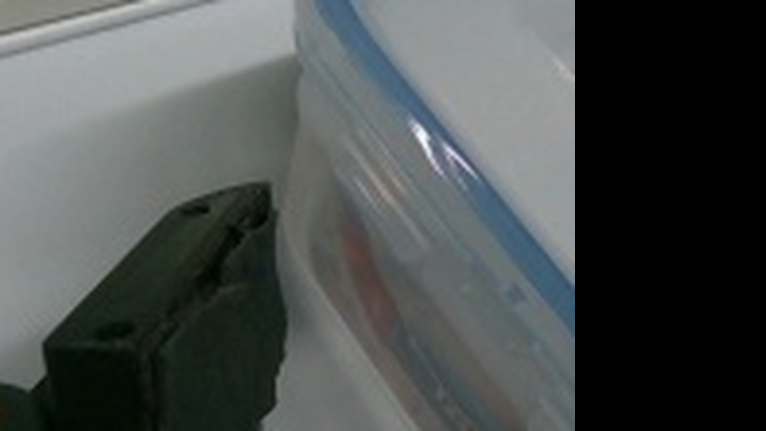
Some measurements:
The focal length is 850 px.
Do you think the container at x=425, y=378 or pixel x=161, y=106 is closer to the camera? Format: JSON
{"estimate": "container at x=425, y=378"}
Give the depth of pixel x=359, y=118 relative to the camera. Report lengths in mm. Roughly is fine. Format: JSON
{"estimate_mm": 116}
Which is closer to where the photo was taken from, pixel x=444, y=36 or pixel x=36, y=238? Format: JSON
{"estimate": "pixel x=444, y=36"}
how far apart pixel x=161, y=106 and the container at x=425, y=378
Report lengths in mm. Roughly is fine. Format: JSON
{"estimate_mm": 82}
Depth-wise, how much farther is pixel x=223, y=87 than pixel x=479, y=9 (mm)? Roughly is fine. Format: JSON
{"estimate_mm": 70}
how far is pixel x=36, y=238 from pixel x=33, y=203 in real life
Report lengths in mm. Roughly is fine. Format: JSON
{"estimate_mm": 8}
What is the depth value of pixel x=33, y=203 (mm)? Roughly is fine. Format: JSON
{"estimate_mm": 171}
